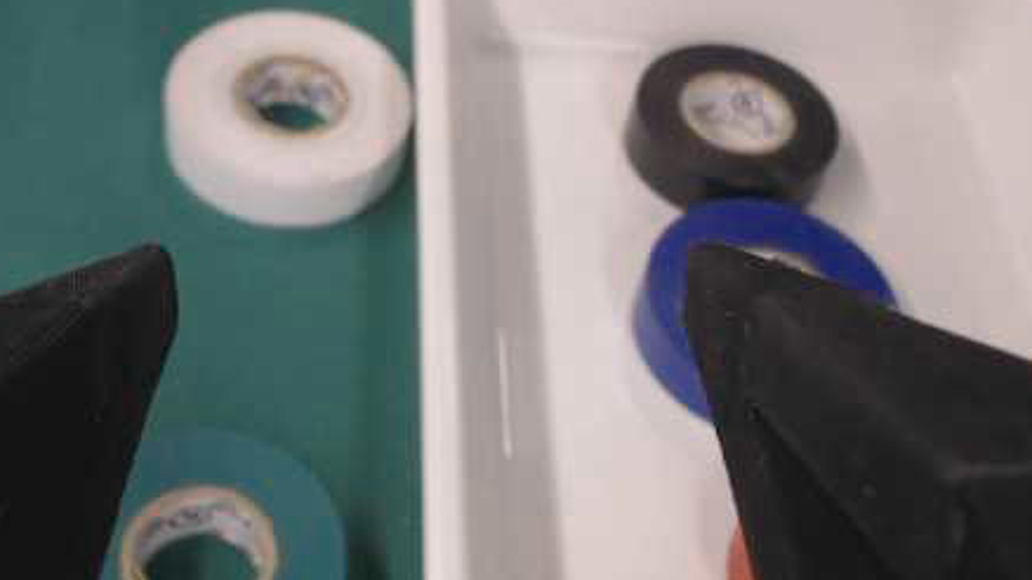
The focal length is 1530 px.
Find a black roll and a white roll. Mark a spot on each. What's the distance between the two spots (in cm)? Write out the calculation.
Black roll: at (726, 121), depth ≈ 49.7 cm
White roll: at (286, 107), depth ≈ 49.3 cm
Gap across the image ≈ 14.3 cm
Depth gap = 49.7 - 49.3 = 0.4 cm
Total distance = sqrt(gap across the image^2 + depth gap^2) = sqrt(14.3^2 + 0.4^2) = 14.3 cm
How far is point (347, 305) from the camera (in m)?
0.442
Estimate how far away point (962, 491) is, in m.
0.088
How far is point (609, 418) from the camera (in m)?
0.427
